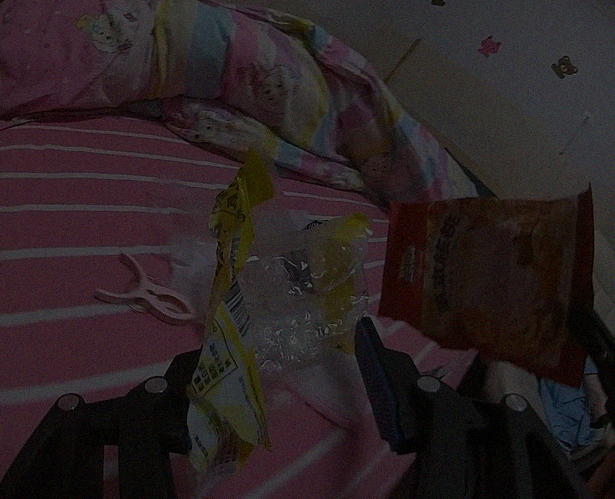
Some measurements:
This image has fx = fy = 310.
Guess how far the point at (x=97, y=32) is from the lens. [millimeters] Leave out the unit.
321

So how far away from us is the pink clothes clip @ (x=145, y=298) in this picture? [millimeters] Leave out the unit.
254

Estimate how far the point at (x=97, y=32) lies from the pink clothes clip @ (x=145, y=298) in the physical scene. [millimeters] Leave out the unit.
450

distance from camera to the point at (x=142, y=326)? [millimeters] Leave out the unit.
244

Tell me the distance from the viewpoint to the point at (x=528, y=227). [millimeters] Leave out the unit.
179

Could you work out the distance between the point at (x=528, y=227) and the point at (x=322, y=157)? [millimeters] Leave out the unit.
591

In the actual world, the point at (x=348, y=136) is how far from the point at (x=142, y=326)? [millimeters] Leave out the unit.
691

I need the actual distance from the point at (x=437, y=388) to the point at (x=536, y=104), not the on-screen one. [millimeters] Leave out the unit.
2087

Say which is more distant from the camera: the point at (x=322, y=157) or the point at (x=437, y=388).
point at (x=322, y=157)

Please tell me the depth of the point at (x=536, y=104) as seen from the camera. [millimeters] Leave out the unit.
1348

